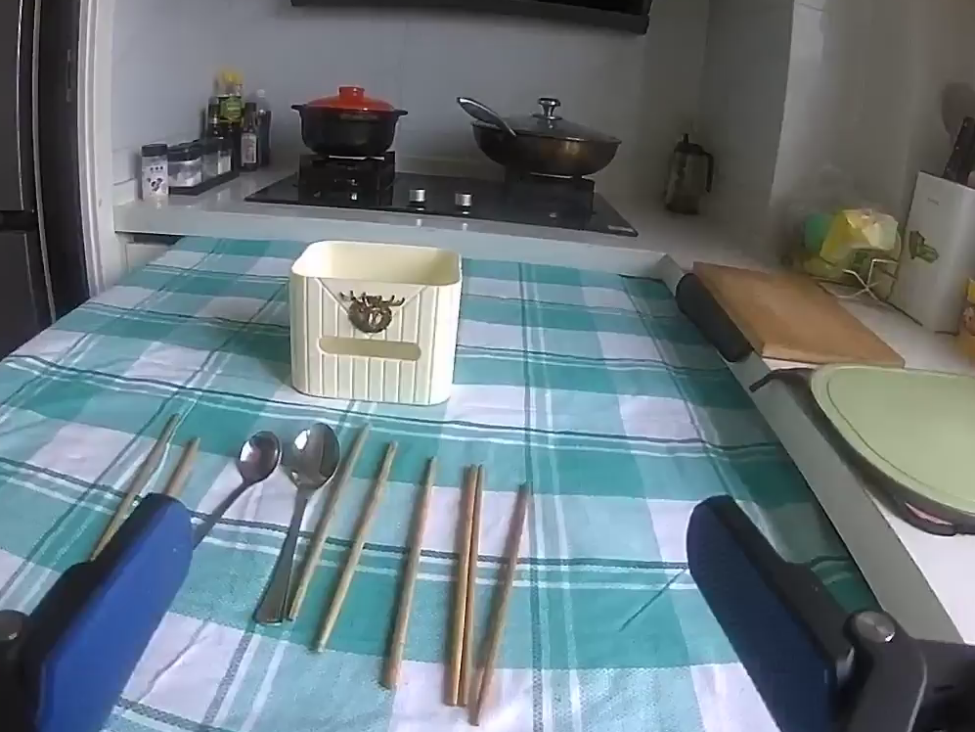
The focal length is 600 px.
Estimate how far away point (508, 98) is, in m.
1.46
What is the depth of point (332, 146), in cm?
121.5
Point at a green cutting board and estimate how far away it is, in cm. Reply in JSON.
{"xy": [922, 434], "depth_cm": 42.4}
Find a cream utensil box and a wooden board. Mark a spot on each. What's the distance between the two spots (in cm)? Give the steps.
Cream utensil box: at (374, 310), depth: about 54.6 cm
Wooden board: at (780, 310), depth: about 68.9 cm
Gap across the image: about 50.2 cm
Depth gap = 68.9 - 54.6 = 14.3 cm
Distance = sqrt(gap across the image^2 + depth gap^2) = sqrt(50.2^2 + 14.3^2) = 52.2 cm
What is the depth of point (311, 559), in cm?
37.6
